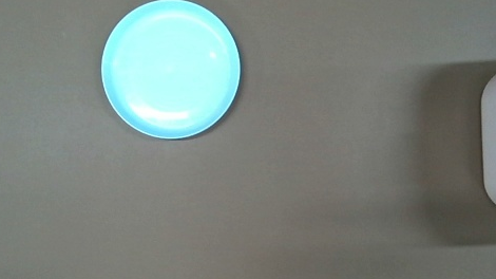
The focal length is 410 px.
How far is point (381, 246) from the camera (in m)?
0.57
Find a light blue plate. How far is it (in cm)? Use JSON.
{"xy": [170, 66], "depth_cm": 56.0}
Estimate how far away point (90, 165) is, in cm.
56.5
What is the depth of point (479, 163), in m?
0.57
